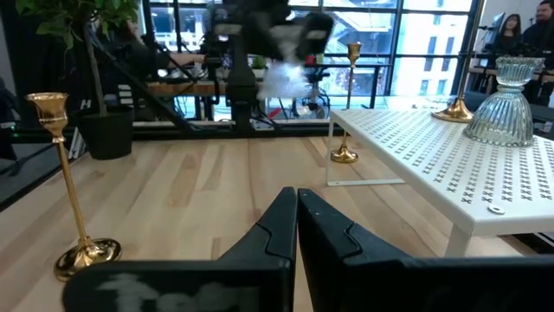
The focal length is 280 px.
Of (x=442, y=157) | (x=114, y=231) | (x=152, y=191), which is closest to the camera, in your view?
(x=442, y=157)

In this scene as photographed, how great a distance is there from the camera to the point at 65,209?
1.391 ft

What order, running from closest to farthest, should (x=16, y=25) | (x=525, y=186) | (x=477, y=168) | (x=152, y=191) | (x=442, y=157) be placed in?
1. (x=525, y=186)
2. (x=477, y=168)
3. (x=442, y=157)
4. (x=152, y=191)
5. (x=16, y=25)

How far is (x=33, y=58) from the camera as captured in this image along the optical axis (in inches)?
27.12

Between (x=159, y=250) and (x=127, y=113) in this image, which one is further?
(x=127, y=113)

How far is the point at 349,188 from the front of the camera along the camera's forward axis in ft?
1.64

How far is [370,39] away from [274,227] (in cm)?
375.3

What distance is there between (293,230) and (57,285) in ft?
1.13

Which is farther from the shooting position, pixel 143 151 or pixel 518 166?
pixel 143 151

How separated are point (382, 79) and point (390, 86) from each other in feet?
0.51

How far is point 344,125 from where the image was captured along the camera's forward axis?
1.307 ft

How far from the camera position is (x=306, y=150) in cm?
67.3

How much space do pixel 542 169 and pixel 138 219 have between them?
1.555ft

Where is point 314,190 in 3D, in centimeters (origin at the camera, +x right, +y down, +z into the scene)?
(6.8, 6.0, 49.2)

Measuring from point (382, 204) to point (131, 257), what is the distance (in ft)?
1.20

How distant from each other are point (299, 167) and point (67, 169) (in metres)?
0.40

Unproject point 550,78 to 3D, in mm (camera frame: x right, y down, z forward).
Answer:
(2405, -677, 2427)

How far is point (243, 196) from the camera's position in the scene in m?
0.47

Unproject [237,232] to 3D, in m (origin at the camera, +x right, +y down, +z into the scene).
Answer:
(-0.052, 0.104, 0.379)

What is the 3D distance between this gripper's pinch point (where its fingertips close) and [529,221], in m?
0.17

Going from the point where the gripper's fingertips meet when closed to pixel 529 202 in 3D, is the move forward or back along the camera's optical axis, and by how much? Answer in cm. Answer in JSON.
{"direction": "forward", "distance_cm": 8.5}

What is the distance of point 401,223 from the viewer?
0.40m

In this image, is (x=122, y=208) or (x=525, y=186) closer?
(x=525, y=186)

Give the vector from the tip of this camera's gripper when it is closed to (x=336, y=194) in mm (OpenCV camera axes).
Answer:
(93, 48, 371)

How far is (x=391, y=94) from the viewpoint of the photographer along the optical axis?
361.9 cm

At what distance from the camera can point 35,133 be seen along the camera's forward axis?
71.7 cm

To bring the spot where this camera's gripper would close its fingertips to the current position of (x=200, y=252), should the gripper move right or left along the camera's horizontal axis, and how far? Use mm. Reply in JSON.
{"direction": "left", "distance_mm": 103}
